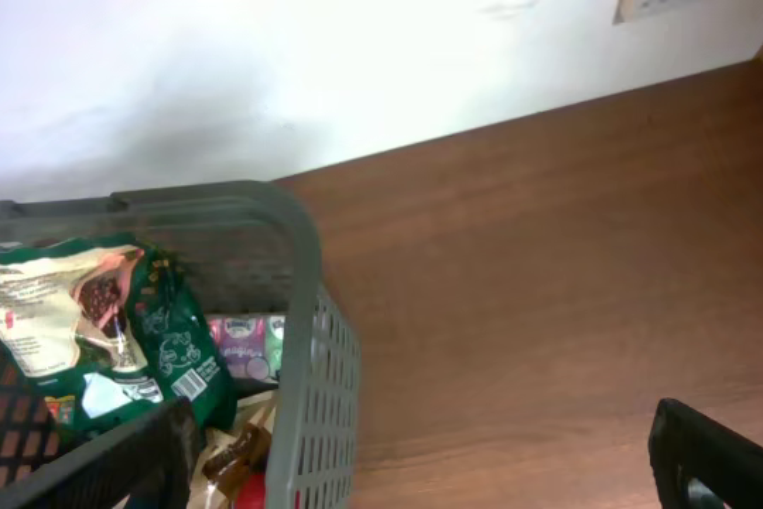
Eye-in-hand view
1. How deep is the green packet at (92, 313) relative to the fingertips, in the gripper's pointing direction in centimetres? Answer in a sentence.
The green packet at (92, 313) is 26.4cm ahead.
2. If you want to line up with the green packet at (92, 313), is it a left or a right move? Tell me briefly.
Looks like left.
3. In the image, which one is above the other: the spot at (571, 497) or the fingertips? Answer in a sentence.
The fingertips appear above the spot at (571, 497) in the image.
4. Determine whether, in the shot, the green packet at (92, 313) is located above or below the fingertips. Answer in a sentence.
The green packet at (92, 313) appears above the fingertips in the shot.
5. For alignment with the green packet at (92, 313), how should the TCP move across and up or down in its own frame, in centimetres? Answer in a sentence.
The gripper should go 29.2cm left and 14.1cm down.
